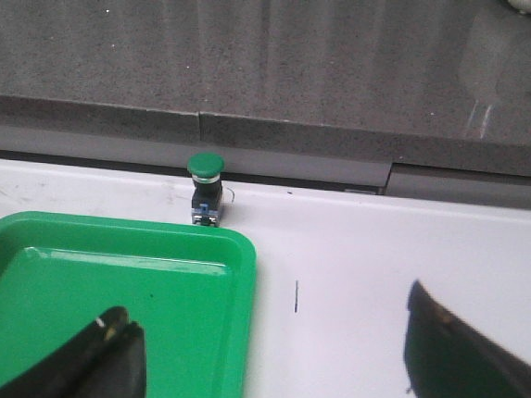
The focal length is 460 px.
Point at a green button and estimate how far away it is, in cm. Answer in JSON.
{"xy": [206, 166], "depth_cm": 46.7}
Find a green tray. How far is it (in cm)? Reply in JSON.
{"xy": [47, 272], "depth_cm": 44.3}
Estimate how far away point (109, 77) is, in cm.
55.3
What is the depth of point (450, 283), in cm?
46.3
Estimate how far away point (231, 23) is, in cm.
70.3
